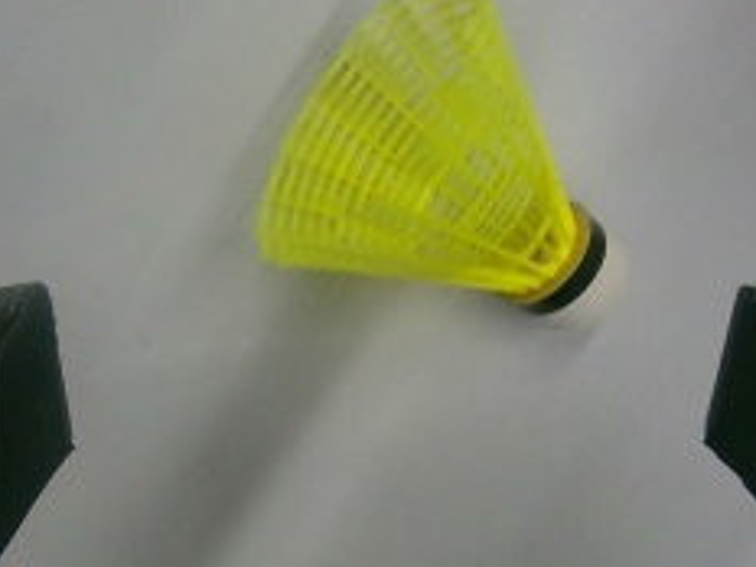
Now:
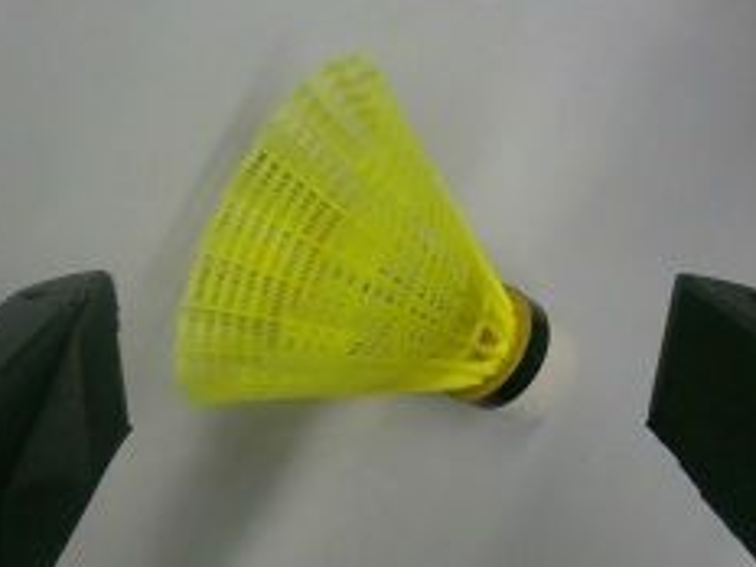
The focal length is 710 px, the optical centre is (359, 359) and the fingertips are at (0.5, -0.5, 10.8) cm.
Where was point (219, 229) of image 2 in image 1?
[301, 133]
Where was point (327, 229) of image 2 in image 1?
[401, 140]
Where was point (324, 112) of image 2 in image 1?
[411, 21]
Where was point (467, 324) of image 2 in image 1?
[525, 237]
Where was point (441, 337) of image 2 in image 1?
[499, 248]
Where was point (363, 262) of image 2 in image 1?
[433, 172]
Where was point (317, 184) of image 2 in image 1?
[395, 94]
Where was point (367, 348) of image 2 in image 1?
[431, 251]
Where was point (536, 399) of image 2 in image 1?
[587, 308]
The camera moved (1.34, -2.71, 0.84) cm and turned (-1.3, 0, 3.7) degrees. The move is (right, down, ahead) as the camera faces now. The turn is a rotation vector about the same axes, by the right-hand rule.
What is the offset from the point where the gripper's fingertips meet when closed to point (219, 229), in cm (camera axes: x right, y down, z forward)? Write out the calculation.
Match in image 1: (301, 133)
Lens distortion: small
Without the rotation = (301, 133) rotated by (1.3, 0, -3.7) degrees = (285, 119)
Parallax in y = 119 - 229 = -110 px
Pixels from centre = 119 - 359 = -240 px
Depth = (focal length * move down - pixels from centre * move ahead) / parallax = (710 * (-2.71) - (-240) * 0.84) / (-110) = (-1924.1 - (-201.6)) / (-110) = -1722.5 / (-110) = 15.7 cm
Right of the camera = (x - centre x) * depth / focal length = (219 - 359) * 15.7 / 710 = -3.1 cm
Down from the camera = (y - centre y) * depth / focal length = (229 - 359) * 15.7 / 710 = -2.9 cm
From the fingertips = (right, down, depth) - fingertips = (-3.1, -2.9, 15.7) - (0.5, -0.5, 10.8) = (-3.6, -2.4, 4.9) cm
Would the fingertips close on that exact spot? no
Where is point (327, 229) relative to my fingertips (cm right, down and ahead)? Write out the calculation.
Match in image 1: (401, 140)
Lens distortion: small
Without the rotation = (401, 140) rotated by (1.3, 0, -3.7) degrees = (386, 120)
Parallax in y = 120 - 229 = -109 px
Pixels from centre = 120 - 359 = -239 px
Depth = (focal length * move down - pixels from centre * move ahead) / parallax = (710 * (-2.71) - (-239) * 0.84) / (-109) = (-1924.1 - (-200.76)) / (-109) = -1723.34 / (-109) = 15.8 cm
Right of the camera = (x - centre x) * depth / focal length = (327 - 359) * 15.8 / 710 = -0.7 cm
Down from the camera = (y - centre y) * depth / focal length = (229 - 359) * 15.8 / 710 = -2.9 cm
From the fingertips = (right, down, depth) - fingertips = (-0.7, -2.9, 15.8) - (0.5, -0.5, 10.8) = (-1.2, -2.4, 5.0) cm
Would the fingertips close on that exact spot? no
